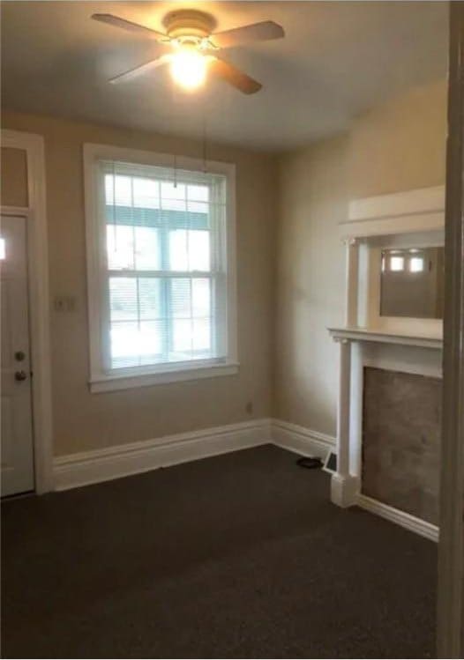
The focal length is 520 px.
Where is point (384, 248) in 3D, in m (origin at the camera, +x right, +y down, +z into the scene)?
(1.02, -0.54, 3.45)

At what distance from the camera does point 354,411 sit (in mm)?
3631

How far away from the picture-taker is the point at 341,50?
8.52 ft

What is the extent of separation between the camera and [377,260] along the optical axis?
11.5 feet

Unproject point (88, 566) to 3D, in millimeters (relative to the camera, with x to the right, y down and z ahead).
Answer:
(-784, 1293, 2816)

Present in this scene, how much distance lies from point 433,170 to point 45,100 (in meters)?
2.48

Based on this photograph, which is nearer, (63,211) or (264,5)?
(264,5)

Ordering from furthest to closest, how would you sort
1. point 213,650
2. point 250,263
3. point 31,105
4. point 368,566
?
1. point 250,263
2. point 31,105
3. point 368,566
4. point 213,650

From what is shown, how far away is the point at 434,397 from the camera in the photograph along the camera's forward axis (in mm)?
3133

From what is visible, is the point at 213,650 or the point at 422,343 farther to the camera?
the point at 422,343

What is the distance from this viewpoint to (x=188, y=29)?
2.30 metres

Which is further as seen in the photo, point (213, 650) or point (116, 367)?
point (116, 367)

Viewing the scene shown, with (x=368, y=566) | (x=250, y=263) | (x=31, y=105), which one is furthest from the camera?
(x=250, y=263)

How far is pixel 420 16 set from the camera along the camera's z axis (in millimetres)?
2248

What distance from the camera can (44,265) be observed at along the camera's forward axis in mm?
3717

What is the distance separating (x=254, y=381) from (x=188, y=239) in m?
1.49

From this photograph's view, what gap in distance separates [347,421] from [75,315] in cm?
215

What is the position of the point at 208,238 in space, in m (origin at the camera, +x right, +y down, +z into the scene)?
(-0.21, -0.81, 4.52)

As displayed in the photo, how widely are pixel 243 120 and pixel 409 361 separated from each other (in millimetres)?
2069

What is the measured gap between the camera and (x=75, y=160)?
3811 millimetres

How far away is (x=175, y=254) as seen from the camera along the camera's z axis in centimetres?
432

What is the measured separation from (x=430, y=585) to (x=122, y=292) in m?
2.87

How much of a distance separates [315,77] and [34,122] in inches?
78.1
